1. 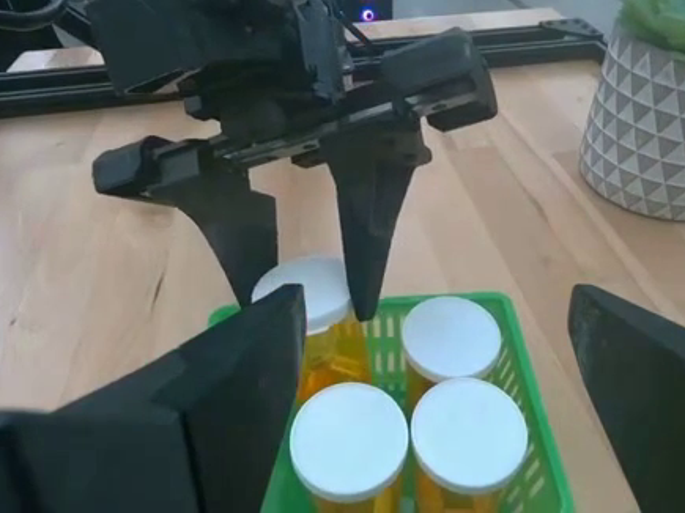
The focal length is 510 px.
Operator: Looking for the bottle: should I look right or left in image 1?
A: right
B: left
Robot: A
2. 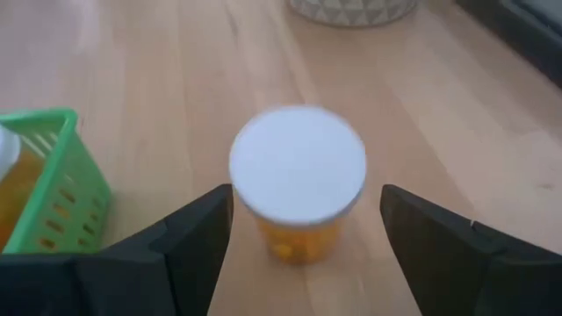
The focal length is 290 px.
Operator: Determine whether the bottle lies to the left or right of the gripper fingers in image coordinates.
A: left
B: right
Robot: A
